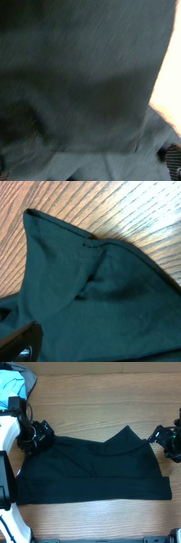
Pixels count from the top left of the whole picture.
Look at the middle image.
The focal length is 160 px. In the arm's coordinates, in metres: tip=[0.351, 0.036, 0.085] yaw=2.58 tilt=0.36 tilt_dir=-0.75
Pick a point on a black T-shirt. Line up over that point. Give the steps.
Black T-shirt: pixel (104, 312)
Where the gripper would land: (143, 274)
Gap right in the image ≈ -0.048 m
Gap up in the image ≈ -0.061 m
Image right, in the arm's axes = (cos(yaw), sin(yaw)) = (cos(2.58), sin(2.58)) = (-0.846, 0.533)
Image up, in the arm's axes = (-sin(yaw), cos(yaw)) = (-0.533, -0.846)
Move = gap right × image right + gap up × image up = -0.048 × (-0.846, 0.533) + (-0.061) × (-0.533, -0.846) = (0.073, 0.026) m
Target = tip + move = (0.351, 0.036) + (0.073, 0.026) = (0.424, 0.062) m
Distance to move = √(0.073² + 0.026²) = 0.077 m
Lined up already (within 0.02 m)? 0.077 ≥ 0.02, so no
